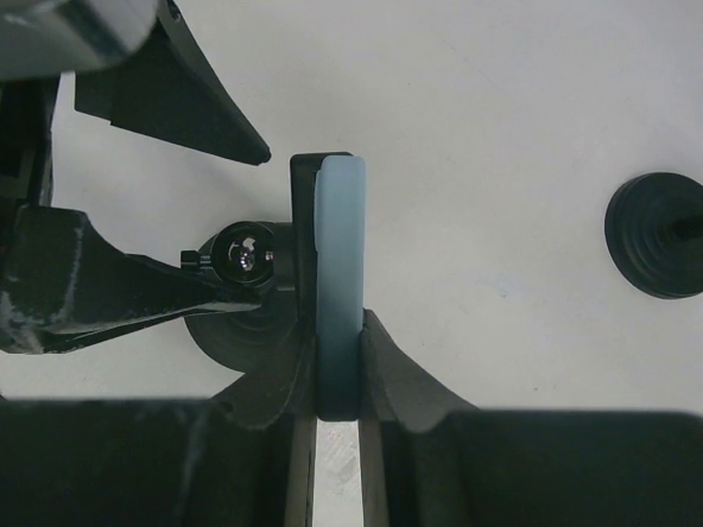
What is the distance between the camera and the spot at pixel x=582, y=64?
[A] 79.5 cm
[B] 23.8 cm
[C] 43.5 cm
C
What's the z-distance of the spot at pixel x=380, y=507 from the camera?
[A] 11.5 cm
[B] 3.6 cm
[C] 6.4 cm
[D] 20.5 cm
C
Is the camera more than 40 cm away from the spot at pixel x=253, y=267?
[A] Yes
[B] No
B
